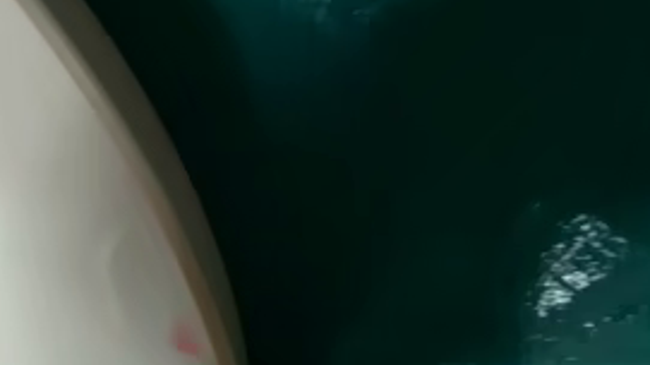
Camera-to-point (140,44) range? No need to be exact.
about 80 millimeters

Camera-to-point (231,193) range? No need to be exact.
about 87 millimeters

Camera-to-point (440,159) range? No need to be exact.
about 81 millimeters

